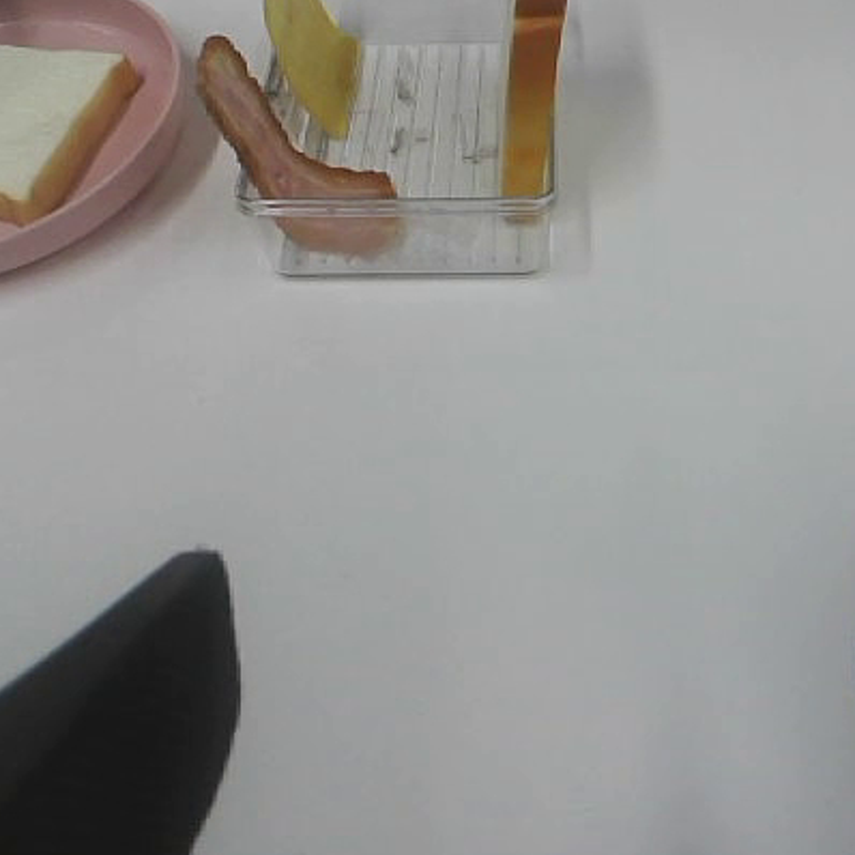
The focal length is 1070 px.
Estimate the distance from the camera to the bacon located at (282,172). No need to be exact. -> 18 inches.
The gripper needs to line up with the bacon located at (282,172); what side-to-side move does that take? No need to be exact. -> Left by 4 inches.
